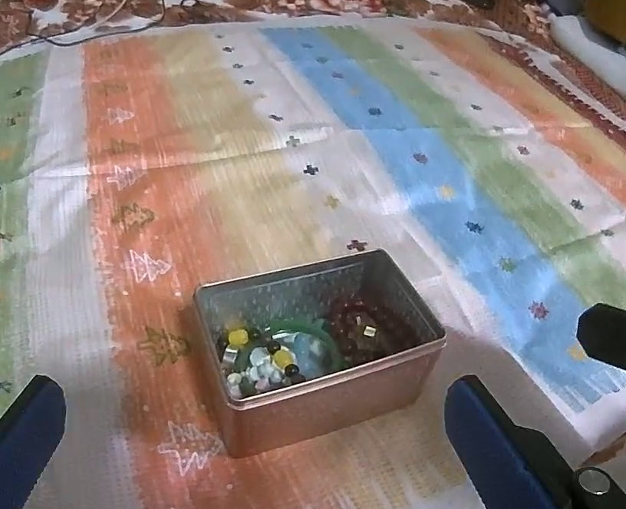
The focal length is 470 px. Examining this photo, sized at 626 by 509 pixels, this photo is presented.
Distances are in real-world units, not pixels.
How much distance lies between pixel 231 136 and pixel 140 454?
1.233 ft

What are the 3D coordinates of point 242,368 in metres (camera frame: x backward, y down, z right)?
(-0.318, 0.079, -0.048)

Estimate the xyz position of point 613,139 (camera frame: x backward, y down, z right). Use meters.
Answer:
(-0.714, -0.203, 0.552)

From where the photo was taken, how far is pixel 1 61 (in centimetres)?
62.5

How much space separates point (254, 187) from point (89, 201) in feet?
0.54

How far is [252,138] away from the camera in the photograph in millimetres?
526

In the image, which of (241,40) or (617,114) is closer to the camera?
(241,40)

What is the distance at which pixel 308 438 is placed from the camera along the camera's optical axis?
289mm

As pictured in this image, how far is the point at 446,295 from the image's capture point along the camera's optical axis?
1.281ft

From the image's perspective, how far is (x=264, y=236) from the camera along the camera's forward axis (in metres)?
0.42

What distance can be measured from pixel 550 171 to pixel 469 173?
14.8 cm

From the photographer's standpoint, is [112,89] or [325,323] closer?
[325,323]

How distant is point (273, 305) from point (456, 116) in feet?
1.51

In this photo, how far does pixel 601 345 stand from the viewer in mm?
122

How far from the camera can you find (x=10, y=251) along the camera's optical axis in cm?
36.0

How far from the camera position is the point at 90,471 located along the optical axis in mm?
240

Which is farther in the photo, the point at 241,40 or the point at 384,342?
the point at 241,40
